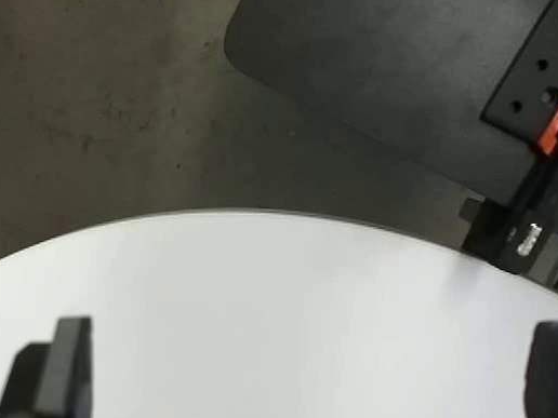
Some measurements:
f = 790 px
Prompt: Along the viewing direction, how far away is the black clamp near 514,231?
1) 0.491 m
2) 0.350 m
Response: 1

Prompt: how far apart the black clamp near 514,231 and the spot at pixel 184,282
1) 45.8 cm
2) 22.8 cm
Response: 2

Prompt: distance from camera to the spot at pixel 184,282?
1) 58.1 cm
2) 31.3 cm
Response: 1

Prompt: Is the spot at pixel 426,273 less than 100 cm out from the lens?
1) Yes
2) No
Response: 1

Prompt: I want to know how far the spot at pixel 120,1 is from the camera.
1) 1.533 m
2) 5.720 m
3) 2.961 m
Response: 1

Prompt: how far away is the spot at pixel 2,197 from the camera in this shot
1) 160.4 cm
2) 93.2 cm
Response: 1

